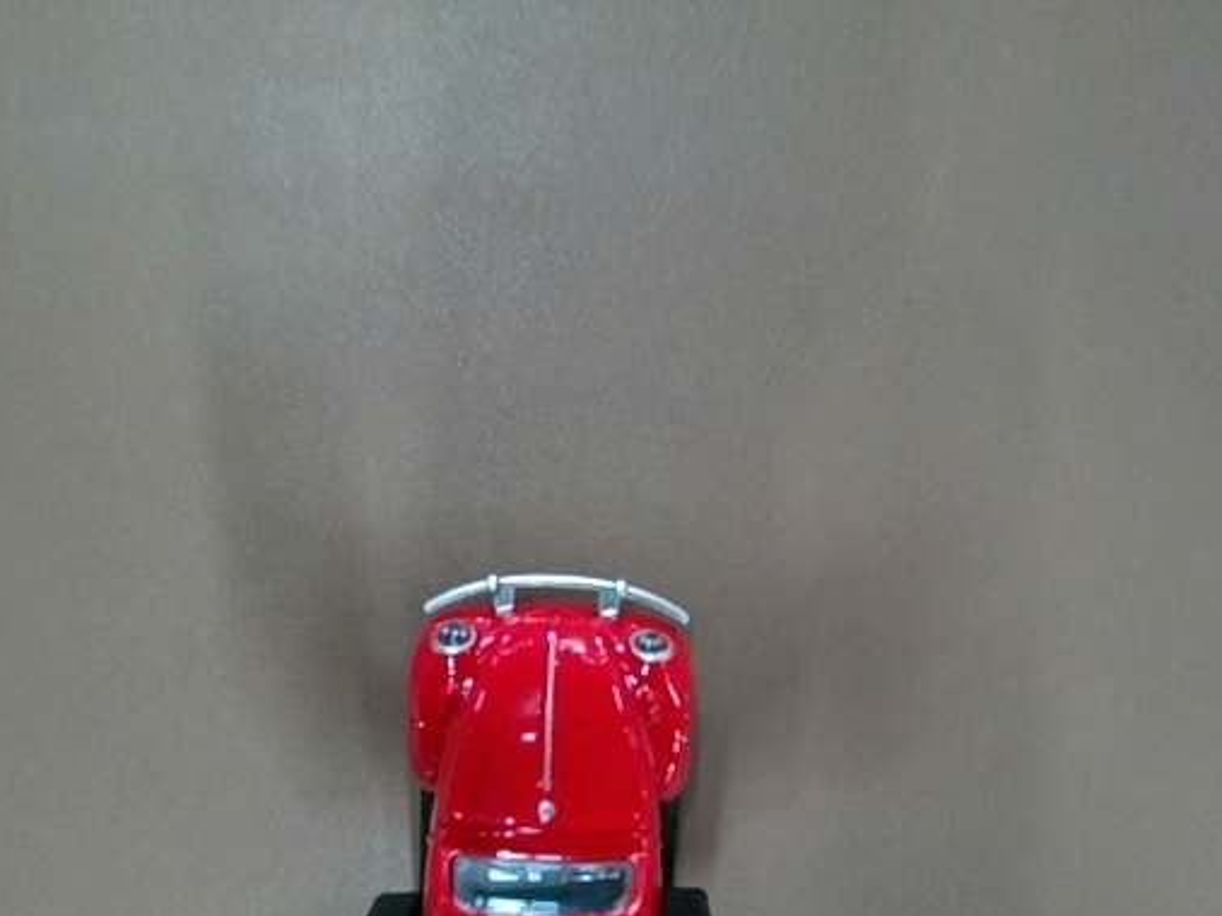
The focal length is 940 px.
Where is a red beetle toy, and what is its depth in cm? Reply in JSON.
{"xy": [553, 700], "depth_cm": 13.6}
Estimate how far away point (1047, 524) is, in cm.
16.2
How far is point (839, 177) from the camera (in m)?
0.154
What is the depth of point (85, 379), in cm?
15.3
